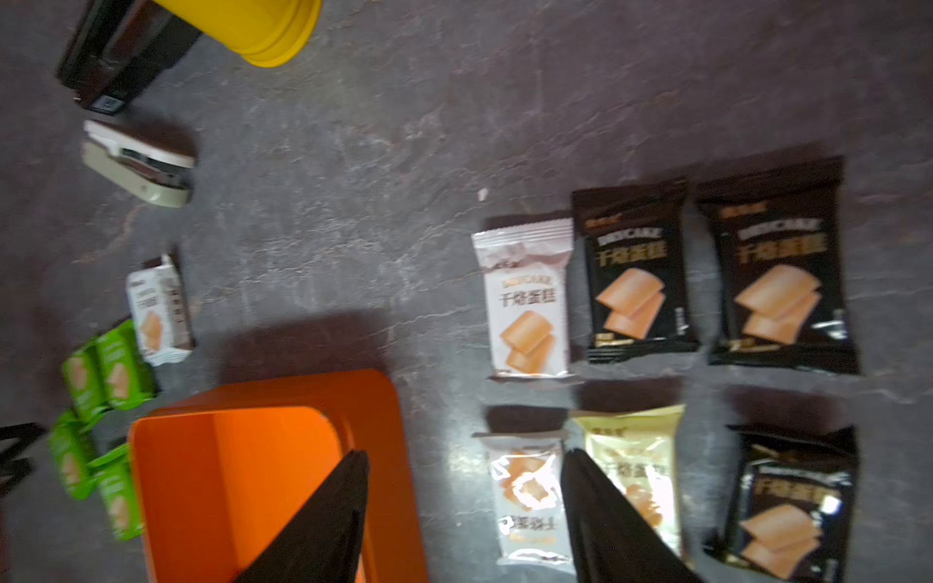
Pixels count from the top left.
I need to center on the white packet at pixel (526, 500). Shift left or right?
I'd say right.
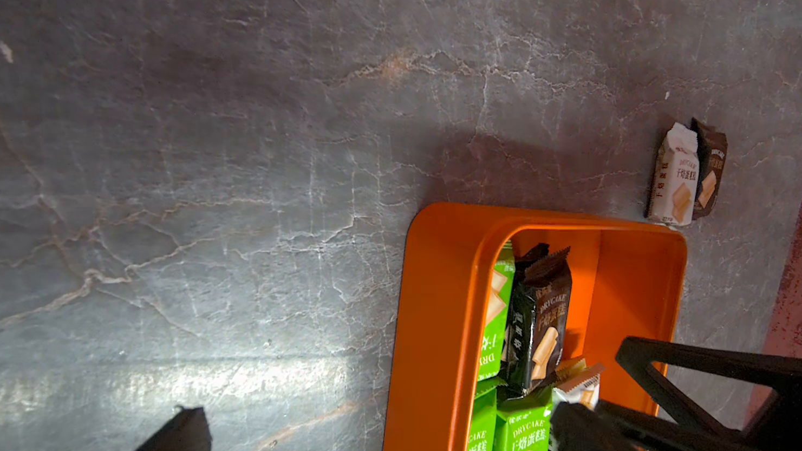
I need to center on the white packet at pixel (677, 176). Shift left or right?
I'd say right.
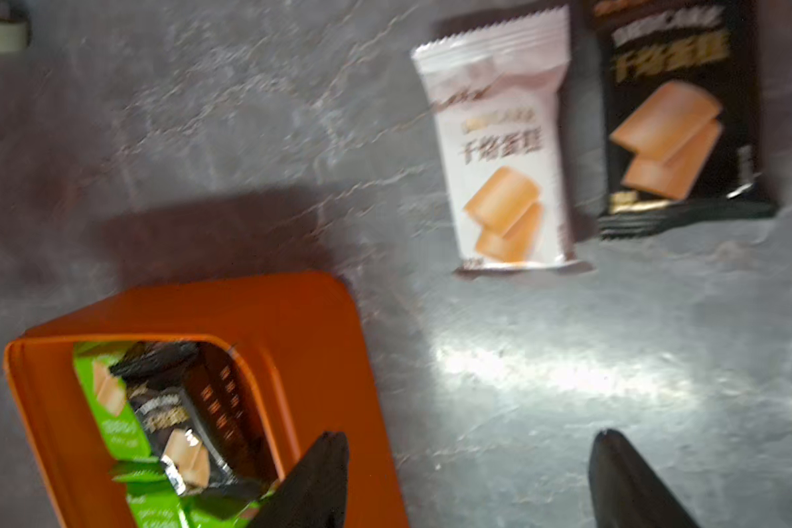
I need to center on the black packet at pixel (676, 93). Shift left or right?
I'd say right.
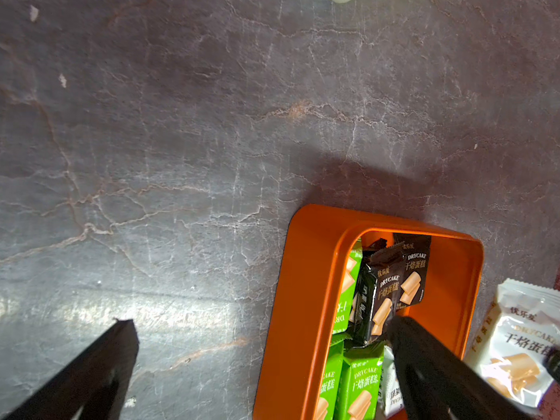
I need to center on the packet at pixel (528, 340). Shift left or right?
I'd say right.
